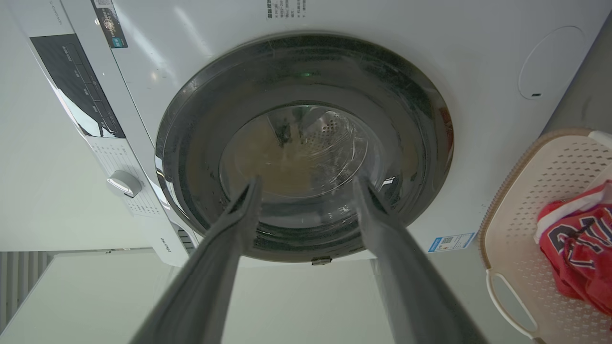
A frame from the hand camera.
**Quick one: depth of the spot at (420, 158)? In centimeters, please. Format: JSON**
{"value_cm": 39.4}

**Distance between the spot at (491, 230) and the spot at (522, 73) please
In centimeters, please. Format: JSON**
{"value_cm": 27.9}

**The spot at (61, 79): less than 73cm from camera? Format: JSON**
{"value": true}

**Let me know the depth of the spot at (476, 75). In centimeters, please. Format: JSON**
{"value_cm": 34.7}

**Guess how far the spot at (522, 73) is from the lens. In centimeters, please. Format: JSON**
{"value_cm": 35.2}

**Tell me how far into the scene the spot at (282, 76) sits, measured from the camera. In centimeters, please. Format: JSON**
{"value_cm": 29.0}

